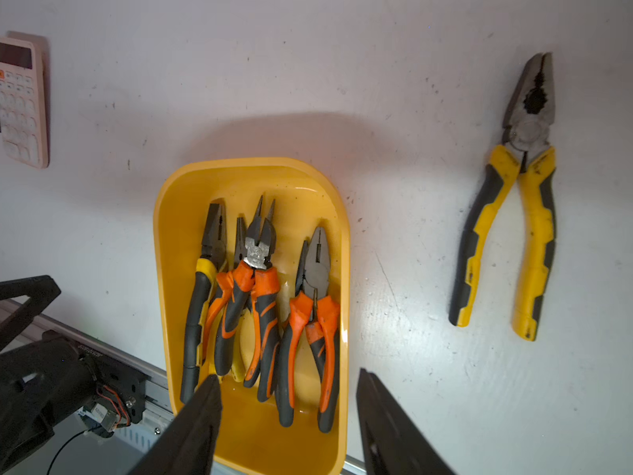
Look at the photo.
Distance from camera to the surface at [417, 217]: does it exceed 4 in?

Yes

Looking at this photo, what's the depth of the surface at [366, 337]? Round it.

The camera depth at the surface at [366, 337] is 10 in.

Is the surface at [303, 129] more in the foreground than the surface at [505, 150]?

No

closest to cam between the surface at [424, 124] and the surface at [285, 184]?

Measured from the camera, the closer of the surface at [424, 124] and the surface at [285, 184] is the surface at [424, 124].

